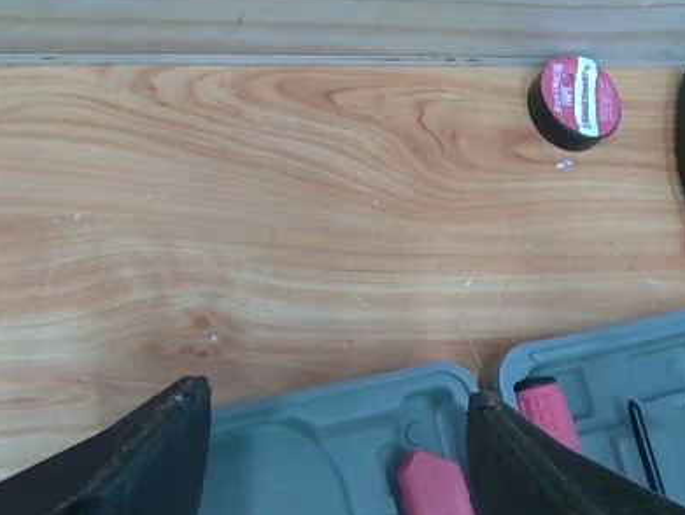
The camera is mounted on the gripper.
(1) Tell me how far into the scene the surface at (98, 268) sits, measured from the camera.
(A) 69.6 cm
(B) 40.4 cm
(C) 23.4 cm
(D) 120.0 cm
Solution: C
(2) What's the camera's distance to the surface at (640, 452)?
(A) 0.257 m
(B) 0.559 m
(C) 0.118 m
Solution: A
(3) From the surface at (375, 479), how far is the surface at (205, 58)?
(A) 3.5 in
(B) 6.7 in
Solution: B
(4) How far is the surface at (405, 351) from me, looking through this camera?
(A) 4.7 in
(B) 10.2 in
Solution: B
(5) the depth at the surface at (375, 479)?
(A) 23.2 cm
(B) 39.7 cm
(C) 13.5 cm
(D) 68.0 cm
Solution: A
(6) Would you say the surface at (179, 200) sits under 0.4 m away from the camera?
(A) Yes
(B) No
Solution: A
